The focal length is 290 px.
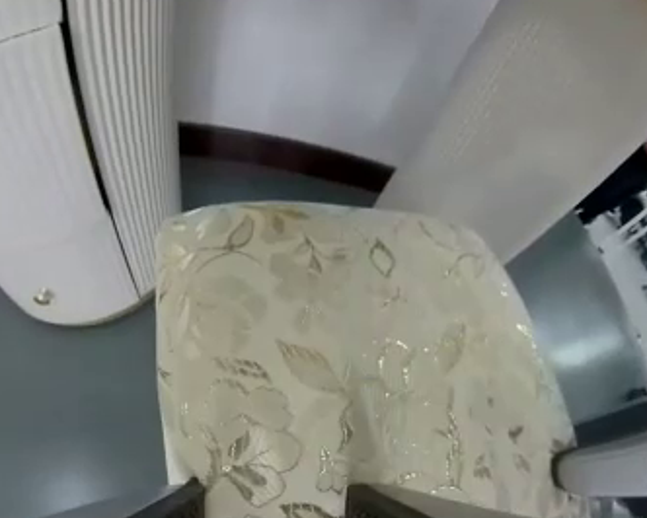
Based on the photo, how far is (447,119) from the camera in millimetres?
457

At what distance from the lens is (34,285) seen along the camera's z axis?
1.006 ft

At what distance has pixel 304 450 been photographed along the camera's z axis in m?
0.086

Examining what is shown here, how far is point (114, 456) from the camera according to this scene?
328 millimetres

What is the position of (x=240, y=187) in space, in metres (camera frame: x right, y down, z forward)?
(-0.221, -0.202, 0.811)

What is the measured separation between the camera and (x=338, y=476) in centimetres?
8.4

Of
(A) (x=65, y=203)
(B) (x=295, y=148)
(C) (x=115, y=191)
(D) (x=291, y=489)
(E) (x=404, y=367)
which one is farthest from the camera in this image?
(B) (x=295, y=148)

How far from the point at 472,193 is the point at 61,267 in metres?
0.599

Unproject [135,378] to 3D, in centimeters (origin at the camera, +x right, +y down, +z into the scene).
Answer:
(-32.9, 19.7, 42.1)

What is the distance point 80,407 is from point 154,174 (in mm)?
406

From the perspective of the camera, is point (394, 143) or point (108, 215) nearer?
point (108, 215)

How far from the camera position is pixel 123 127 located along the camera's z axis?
294 millimetres

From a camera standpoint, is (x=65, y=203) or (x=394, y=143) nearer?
(x=65, y=203)

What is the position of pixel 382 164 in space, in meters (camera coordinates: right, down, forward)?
(0.183, -0.293, 0.943)

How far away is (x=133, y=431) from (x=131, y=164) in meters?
0.413

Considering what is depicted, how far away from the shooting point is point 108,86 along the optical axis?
0.247 m

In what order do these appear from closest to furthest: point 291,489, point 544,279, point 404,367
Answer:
point 291,489 → point 404,367 → point 544,279

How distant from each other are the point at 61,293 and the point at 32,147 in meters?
0.242

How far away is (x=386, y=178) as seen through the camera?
3.207ft

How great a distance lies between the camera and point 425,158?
1.654ft

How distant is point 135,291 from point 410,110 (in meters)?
0.813

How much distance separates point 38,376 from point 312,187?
836 millimetres

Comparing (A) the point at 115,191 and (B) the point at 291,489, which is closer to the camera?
(B) the point at 291,489
